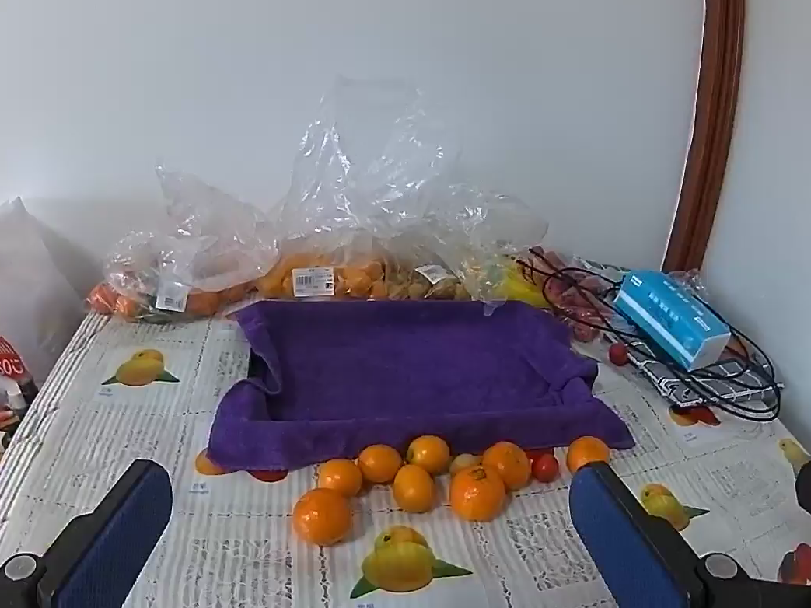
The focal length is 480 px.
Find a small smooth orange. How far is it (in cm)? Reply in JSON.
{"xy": [322, 512], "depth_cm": 31.2}
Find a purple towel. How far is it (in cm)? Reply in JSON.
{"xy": [343, 375], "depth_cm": 49.2}
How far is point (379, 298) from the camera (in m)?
0.615
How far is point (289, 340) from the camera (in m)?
0.532
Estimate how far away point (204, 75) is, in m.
0.555
